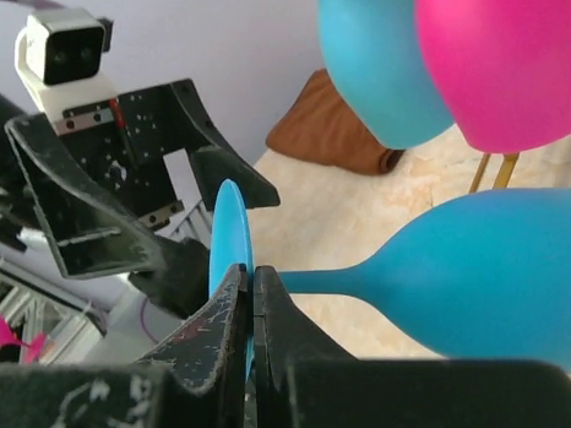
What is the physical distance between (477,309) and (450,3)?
0.135 meters

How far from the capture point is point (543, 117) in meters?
0.226

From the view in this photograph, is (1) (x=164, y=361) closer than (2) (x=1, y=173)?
Yes

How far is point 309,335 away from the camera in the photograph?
0.087 m

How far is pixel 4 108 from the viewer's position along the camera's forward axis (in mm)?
331

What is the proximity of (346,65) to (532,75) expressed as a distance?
0.350 ft

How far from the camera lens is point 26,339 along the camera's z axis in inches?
45.55

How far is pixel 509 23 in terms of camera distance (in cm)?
20.8

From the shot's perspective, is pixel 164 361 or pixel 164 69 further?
pixel 164 69

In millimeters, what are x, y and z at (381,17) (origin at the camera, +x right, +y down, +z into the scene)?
(55, -112, 272)

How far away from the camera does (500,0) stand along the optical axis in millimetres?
206

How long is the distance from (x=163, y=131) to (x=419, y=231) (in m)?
0.213

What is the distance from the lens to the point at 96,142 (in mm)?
314

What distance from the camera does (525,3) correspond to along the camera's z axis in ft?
0.676

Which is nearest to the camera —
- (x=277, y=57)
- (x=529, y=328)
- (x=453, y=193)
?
(x=529, y=328)

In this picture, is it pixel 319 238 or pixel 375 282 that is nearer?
pixel 375 282

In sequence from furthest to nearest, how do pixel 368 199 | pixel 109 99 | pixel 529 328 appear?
pixel 368 199
pixel 109 99
pixel 529 328

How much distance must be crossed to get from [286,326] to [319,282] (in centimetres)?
9.2

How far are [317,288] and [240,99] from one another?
693mm

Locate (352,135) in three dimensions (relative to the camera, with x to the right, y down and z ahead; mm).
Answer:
(90, -107, 653)

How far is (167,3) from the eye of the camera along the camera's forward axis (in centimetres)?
72.6

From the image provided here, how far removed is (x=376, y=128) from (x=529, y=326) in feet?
0.572

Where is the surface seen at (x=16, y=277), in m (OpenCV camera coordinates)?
(-0.467, 0.111, 0.813)
